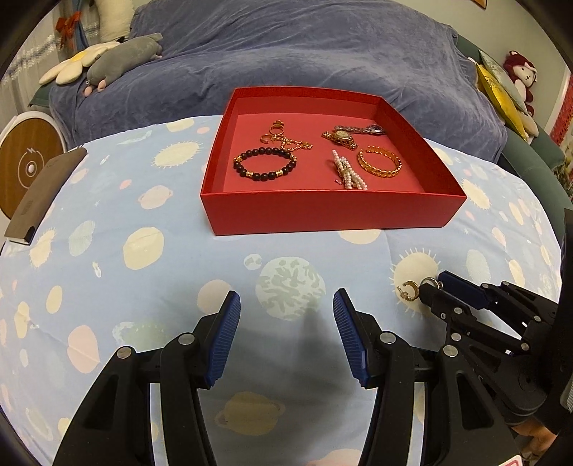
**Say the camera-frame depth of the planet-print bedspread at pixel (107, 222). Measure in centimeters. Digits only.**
18.3

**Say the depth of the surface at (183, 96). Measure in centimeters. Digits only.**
59.0

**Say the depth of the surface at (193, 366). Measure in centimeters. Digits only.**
6.5

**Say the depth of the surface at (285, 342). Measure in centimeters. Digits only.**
14.0

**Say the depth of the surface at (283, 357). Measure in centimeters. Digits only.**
13.4

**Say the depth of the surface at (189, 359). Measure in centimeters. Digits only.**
6.7

